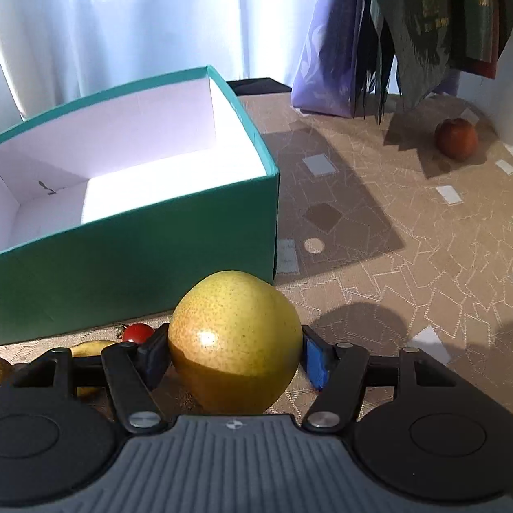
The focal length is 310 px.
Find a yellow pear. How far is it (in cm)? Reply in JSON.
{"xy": [235, 342], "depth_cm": 10.1}
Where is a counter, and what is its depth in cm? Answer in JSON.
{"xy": [414, 244], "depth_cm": 25.6}
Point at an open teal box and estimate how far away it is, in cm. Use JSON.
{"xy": [108, 265], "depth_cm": 17.2}
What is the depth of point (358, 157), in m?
0.336
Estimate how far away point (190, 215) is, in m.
0.159
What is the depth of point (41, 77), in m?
0.402
